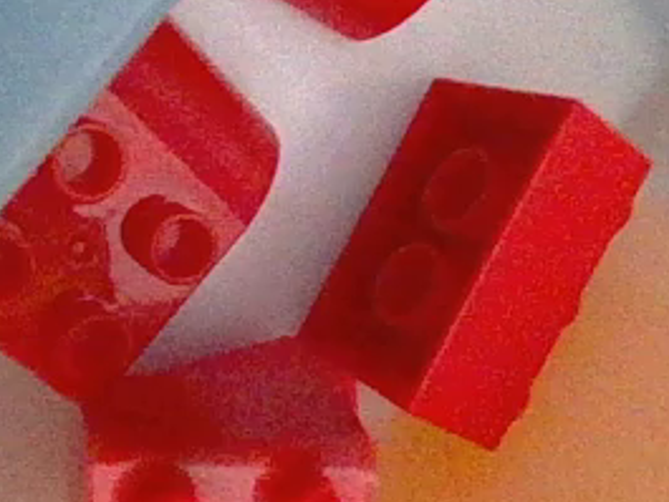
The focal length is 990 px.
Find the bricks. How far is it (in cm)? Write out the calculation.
Position in the image: (475, 253)
Edges: (394, 399), (557, 100)
Apparent size = √((557 - 394)² + (399 - 100)²) = 341 px
True size ≈ 4.4 cm
Depth = focal length × true size / apparent size = 990 × 4.4 / 341 = 12.8 cm
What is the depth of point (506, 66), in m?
0.159
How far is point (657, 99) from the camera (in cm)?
17.4
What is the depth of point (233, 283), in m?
0.150
